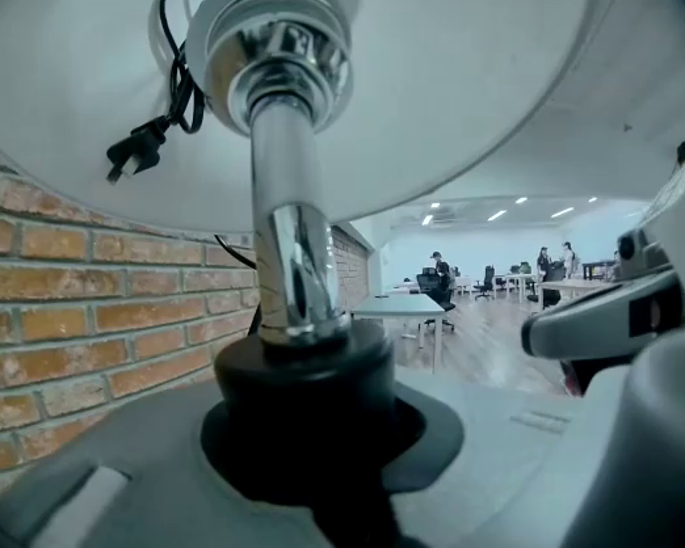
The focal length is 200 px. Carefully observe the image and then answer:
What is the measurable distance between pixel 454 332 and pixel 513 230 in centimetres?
419.6

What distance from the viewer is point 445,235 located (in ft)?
16.764

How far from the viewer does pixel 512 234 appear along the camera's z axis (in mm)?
4788

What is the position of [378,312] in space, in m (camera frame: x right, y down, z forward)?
(0.318, 0.342, 1.720)

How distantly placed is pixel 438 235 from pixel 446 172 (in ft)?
18.697

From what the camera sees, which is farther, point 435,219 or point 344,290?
point 435,219

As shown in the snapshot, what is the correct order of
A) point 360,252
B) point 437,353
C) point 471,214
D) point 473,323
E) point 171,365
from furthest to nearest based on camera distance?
point 471,214 > point 473,323 > point 360,252 > point 437,353 > point 171,365

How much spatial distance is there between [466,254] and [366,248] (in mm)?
4008

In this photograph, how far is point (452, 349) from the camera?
8.292 feet

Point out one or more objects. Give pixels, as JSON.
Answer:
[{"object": "black collar", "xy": [302, 388]}, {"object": "chrome stem", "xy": [289, 244]}]

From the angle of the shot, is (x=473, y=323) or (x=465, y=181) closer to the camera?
(x=465, y=181)

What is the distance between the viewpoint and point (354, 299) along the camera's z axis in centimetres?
197.5

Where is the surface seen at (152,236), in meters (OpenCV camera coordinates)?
(-0.362, -0.067, 0.283)

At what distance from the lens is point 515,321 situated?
305.1 cm

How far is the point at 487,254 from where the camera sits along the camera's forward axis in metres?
5.045

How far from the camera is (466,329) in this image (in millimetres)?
3162

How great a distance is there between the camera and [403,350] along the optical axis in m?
2.660

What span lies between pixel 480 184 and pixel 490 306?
331.0 centimetres
